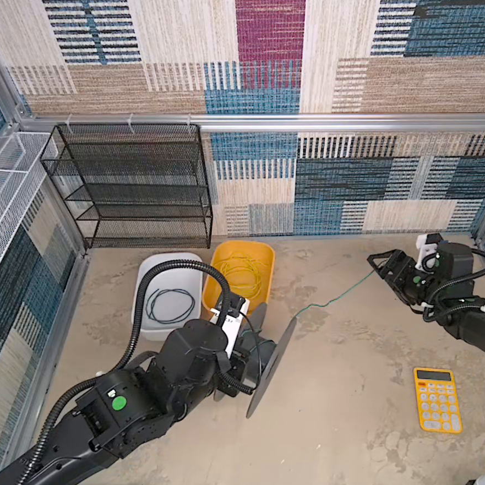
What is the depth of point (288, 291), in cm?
111.5
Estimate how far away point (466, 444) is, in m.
0.854
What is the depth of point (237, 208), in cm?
119.8
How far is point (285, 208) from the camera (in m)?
1.213
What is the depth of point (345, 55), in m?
0.882
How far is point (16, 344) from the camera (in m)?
0.940
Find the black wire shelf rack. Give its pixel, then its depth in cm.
(129, 185), 112.3 cm
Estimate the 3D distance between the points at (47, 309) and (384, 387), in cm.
86.2
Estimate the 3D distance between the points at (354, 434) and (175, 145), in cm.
79.0
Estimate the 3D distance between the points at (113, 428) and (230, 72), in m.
0.768
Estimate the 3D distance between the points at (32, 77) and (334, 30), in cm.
64.4
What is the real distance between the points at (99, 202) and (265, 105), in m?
0.532
